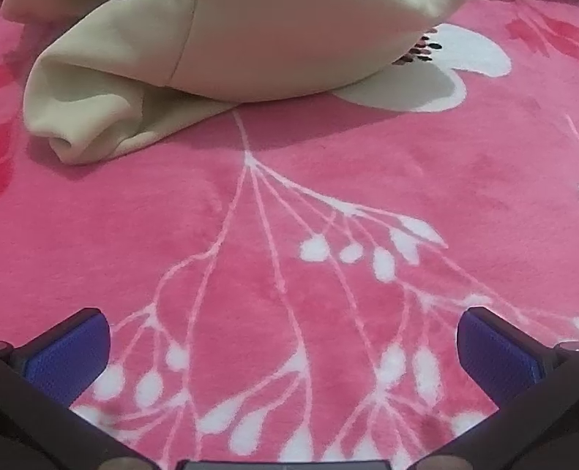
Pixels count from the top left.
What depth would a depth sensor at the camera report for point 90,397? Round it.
Approximately 18 centimetres.
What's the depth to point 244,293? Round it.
Approximately 21 centimetres.
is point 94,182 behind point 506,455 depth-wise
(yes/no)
Yes.
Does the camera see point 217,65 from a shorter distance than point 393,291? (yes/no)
No.
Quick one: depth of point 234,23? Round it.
Approximately 26 centimetres.
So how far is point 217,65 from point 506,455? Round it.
Approximately 25 centimetres.
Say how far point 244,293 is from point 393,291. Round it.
Approximately 6 centimetres.
